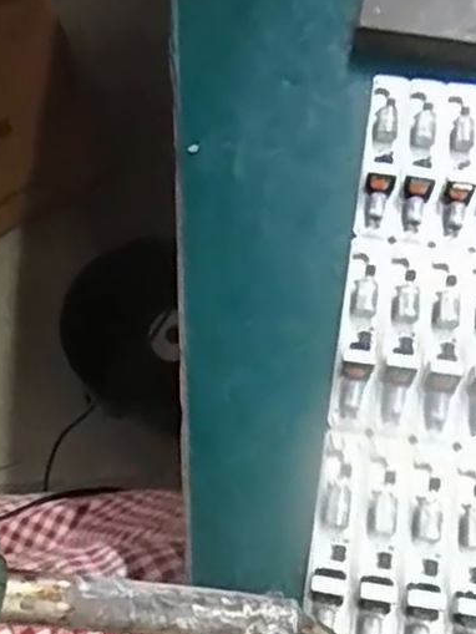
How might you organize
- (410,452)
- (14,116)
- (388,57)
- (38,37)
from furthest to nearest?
(14,116) > (38,37) > (388,57) > (410,452)

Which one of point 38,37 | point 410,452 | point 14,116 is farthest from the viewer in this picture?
point 14,116

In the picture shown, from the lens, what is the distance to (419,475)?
266 millimetres

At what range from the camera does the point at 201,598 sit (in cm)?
20.7

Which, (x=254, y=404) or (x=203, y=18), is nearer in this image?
(x=254, y=404)

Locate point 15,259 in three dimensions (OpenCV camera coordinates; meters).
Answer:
(-0.299, -0.077, 1.078)

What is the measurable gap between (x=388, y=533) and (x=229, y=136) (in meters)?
0.163

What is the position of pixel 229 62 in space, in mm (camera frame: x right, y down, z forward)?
(-3, -106, 330)

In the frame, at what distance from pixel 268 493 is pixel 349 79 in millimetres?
170

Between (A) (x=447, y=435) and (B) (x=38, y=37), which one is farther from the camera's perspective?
(B) (x=38, y=37)

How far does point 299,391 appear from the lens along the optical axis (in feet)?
0.928

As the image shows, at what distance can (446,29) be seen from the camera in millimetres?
313

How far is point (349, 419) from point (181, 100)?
5.73 inches

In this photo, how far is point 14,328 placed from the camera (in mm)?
1060

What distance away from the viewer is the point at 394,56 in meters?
0.322

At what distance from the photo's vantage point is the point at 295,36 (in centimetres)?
33.1

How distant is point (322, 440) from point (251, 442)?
0.99 inches

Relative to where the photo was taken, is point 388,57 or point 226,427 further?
point 388,57

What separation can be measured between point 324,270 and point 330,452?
0.220 feet

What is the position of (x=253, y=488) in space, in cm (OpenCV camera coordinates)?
(0.5, 5.9, 27.3)

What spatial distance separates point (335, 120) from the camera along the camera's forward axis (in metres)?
0.317

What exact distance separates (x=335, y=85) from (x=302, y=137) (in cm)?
2.9

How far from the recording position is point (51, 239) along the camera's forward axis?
3.514 feet
